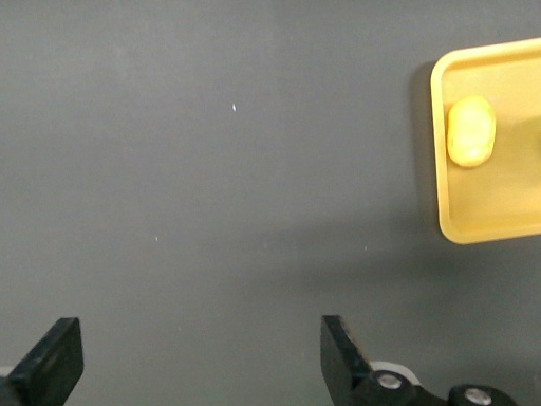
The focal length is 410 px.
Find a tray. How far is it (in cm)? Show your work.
Location: (510, 197)
Edge pixels: (495, 44), (507, 237)
Span in pixels = √((507 - 495)² + (237 - 44)²) = 193 px
Actual span ≈ 26.5 cm
Distance from the camera = focal length · actual span / span in pixels = 410 · 26.5 / 193 = 56.3 cm
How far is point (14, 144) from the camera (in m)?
0.583
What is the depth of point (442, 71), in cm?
53.7
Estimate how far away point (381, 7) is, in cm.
54.9
